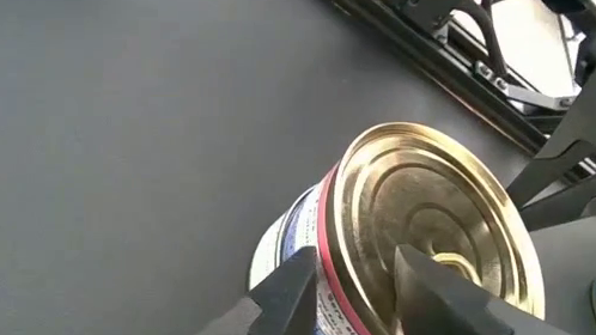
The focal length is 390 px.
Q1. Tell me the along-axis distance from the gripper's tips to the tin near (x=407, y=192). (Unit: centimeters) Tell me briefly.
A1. Roughly 2.8 cm.

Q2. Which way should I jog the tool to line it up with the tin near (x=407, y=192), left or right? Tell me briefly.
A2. Should be right.

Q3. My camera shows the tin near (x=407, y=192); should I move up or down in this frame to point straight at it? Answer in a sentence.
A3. Shift up, then it points at the tin near (x=407, y=192).

